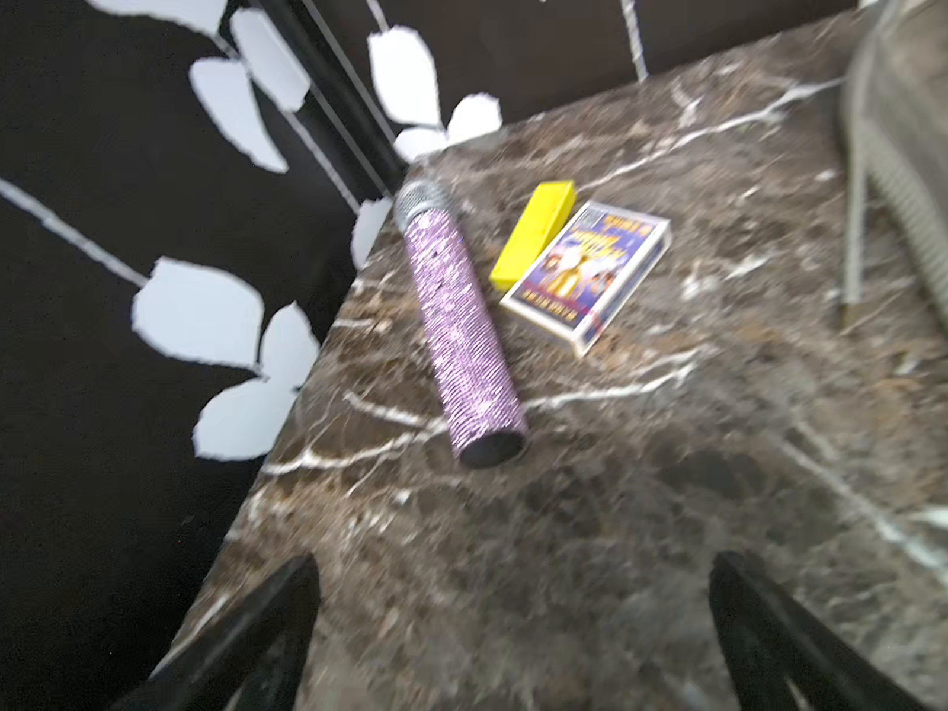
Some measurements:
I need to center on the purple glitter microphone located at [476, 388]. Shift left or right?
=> Left.
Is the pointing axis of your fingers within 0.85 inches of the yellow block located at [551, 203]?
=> No.
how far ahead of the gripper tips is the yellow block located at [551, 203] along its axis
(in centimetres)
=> 23.9 centimetres.
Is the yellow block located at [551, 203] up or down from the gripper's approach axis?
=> Up.
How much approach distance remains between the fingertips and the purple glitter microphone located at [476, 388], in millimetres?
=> 103 millimetres.
